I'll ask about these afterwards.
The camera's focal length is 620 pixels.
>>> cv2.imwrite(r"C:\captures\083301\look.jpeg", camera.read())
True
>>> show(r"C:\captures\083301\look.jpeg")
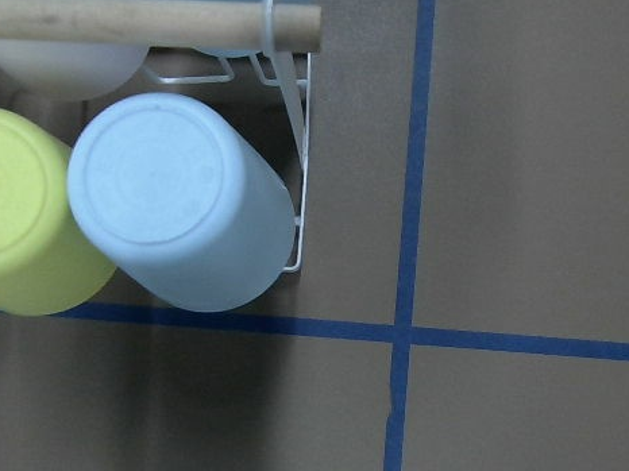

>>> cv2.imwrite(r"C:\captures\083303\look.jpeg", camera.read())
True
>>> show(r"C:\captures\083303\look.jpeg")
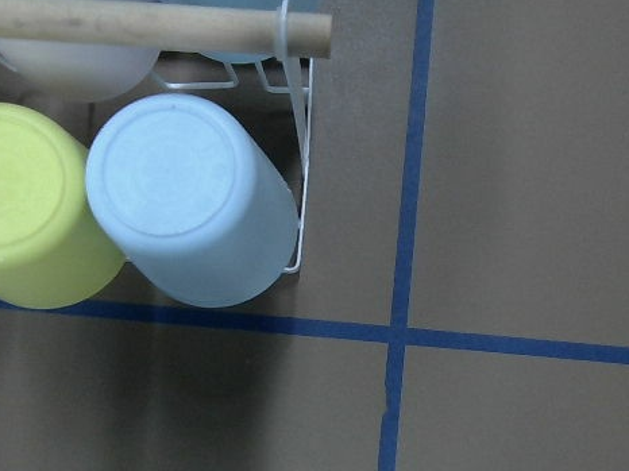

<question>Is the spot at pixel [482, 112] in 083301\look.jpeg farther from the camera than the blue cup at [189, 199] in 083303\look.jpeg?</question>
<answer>Yes</answer>
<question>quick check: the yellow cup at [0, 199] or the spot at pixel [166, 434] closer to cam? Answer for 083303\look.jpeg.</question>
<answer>The yellow cup at [0, 199]</answer>
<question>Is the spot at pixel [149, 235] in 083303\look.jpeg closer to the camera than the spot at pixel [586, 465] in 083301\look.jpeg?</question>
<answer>Yes</answer>
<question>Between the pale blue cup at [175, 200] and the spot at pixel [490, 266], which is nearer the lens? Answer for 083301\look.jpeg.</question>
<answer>The pale blue cup at [175, 200]</answer>
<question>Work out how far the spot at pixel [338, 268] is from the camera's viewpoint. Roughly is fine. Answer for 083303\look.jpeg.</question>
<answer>14 inches</answer>
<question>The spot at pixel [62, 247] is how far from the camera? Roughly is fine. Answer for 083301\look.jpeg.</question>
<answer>9 inches</answer>
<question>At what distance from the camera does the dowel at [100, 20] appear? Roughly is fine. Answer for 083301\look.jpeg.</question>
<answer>7 inches</answer>
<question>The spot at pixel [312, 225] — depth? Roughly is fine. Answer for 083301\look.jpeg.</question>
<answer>14 inches</answer>
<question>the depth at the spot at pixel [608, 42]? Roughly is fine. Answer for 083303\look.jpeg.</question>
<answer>15 inches</answer>
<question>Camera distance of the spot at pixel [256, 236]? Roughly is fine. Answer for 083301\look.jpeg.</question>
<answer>9 inches</answer>
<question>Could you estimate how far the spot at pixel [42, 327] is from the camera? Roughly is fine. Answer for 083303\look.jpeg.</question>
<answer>14 inches</answer>
